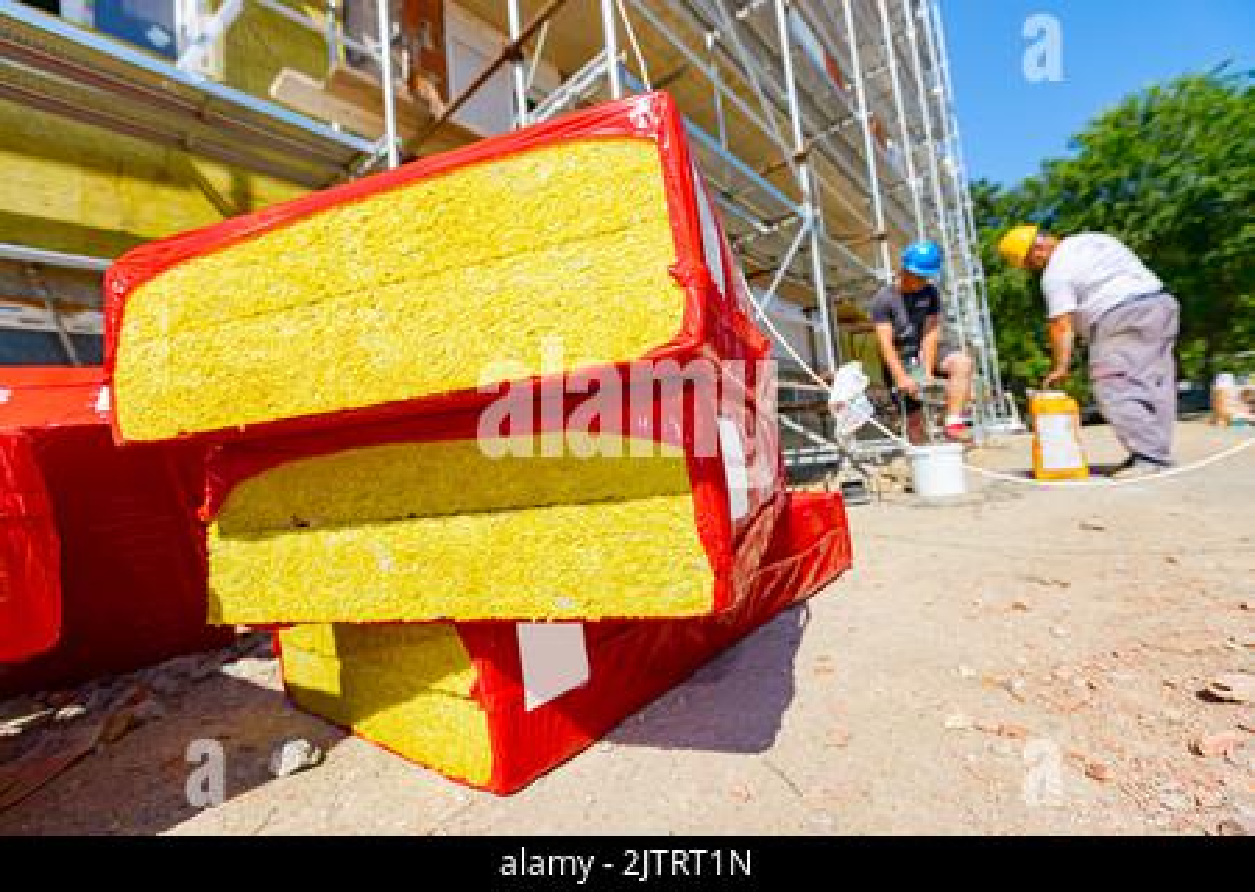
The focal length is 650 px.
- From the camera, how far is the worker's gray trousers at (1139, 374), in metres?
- Maybe 3.575 metres.
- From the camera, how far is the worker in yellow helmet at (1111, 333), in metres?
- Maybe 3.679 metres.
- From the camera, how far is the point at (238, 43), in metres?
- Maybe 4.082 metres.
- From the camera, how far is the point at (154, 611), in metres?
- Maybe 2.255 metres.
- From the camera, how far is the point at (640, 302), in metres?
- Maybe 1.018 metres.
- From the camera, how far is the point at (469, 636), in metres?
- Maybe 1.289 metres.
